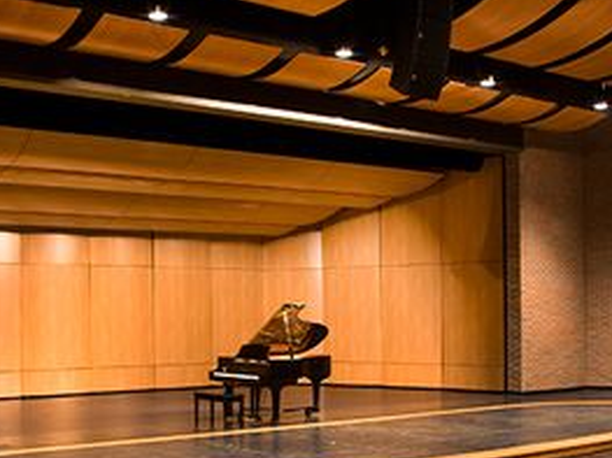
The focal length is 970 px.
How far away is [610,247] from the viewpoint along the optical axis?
17.5 meters

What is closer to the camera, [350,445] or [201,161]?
[350,445]

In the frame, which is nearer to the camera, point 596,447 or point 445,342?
point 596,447

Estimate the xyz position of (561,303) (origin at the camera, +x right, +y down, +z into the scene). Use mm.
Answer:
(4489, 1337, 17163)

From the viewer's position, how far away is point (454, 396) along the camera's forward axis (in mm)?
16211

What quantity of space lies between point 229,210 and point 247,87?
162 inches

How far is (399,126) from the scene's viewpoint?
15.2m

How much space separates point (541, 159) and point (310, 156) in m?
4.50

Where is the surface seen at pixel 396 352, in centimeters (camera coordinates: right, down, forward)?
(170, 235, 1822)

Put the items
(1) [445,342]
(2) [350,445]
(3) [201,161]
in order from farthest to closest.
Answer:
(1) [445,342] > (3) [201,161] > (2) [350,445]

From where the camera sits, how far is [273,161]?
594 inches

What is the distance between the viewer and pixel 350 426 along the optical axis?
457 inches

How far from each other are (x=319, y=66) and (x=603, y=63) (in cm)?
433

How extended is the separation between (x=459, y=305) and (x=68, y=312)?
692 cm

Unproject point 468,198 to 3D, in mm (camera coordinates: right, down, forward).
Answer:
(2861, -498, 17318)

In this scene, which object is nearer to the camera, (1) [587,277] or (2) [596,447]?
(2) [596,447]

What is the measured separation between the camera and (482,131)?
16.3m

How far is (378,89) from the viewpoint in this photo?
46.3 ft

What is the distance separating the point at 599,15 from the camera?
12.8m

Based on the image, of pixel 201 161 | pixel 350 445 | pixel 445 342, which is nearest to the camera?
pixel 350 445

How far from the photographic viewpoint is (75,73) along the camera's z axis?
11.8 meters

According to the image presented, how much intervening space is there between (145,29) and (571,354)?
9.95 meters

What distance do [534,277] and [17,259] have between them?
8835mm
